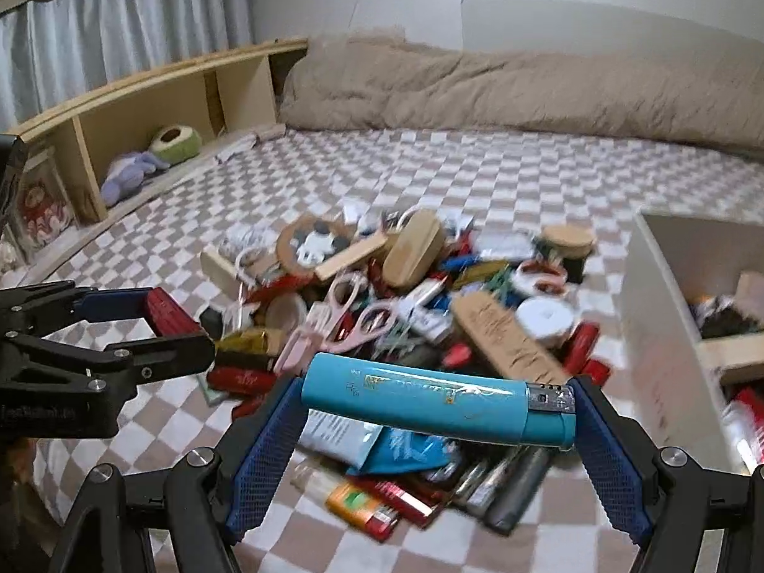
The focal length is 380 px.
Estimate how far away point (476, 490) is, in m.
0.214
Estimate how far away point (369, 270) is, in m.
0.424
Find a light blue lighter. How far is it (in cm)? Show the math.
Pixel: (456, 406)
Opposite edges: (435, 434), (443, 372)
Size in pixels = √((443 − 435)² + (434 − 372)²) = 63 px
Actual size ≈ 1.7 cm
Distance = focal length × actual size ÷ size in pixels = 380 × 1.7 ÷ 63 = 10.3 cm
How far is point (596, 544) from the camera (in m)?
0.177
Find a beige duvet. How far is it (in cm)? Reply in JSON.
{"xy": [359, 81], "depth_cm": 101.3}
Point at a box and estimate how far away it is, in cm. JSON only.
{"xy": [676, 257], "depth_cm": 31.7}
